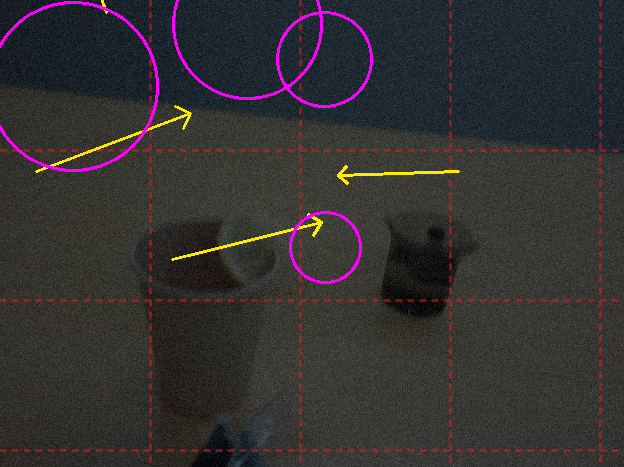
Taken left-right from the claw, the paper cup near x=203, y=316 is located 1.2 in left.
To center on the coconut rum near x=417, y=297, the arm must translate right.
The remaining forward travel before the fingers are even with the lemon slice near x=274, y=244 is 6.7 in.
